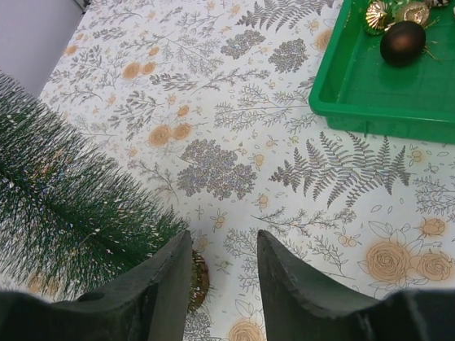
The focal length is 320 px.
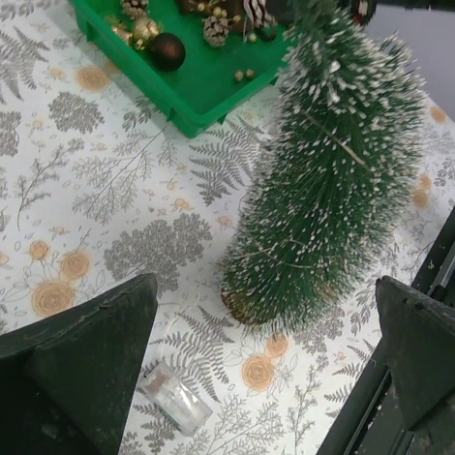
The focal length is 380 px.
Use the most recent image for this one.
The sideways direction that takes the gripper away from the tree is left.
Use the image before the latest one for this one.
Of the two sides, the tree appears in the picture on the left.
